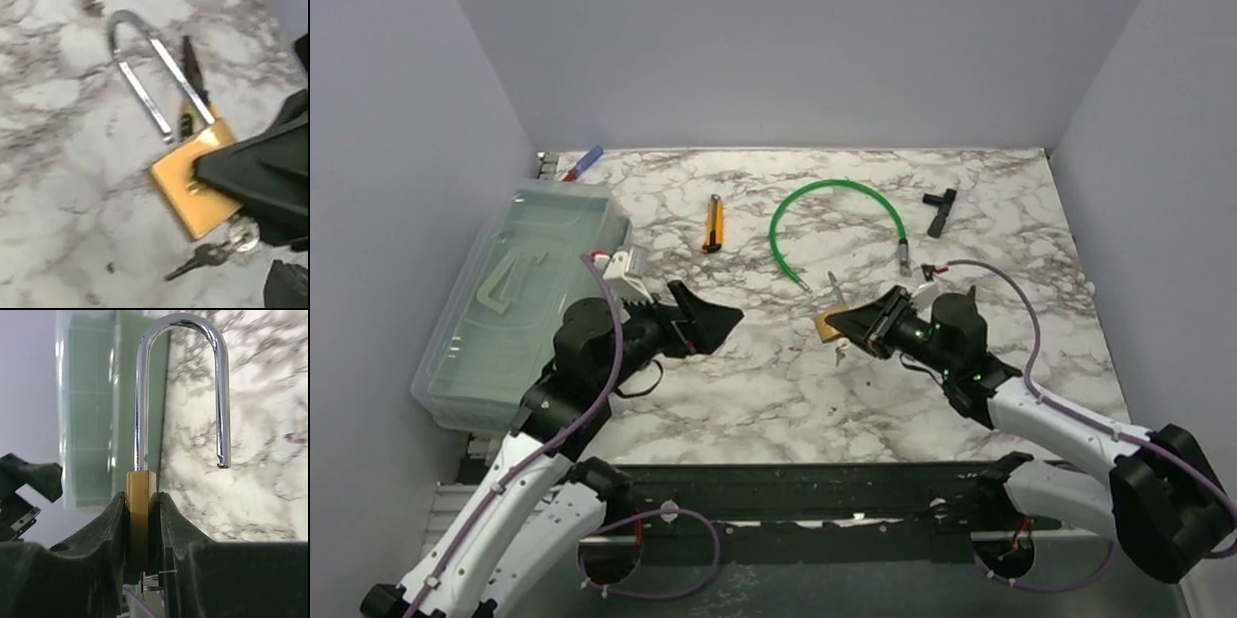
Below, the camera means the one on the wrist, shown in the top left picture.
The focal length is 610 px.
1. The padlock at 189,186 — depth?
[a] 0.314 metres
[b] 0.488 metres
[a] 0.314 metres
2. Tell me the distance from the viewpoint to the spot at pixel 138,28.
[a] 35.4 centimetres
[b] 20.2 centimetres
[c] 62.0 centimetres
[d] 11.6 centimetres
[c] 62.0 centimetres
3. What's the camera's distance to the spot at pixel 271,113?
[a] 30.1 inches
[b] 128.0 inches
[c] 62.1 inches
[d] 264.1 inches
[a] 30.1 inches
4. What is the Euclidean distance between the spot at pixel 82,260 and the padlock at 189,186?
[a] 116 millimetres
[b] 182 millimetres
[b] 182 millimetres
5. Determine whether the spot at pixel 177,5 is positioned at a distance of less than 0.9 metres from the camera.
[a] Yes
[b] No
[a] Yes
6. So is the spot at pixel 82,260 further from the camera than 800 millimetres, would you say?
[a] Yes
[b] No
[b] No
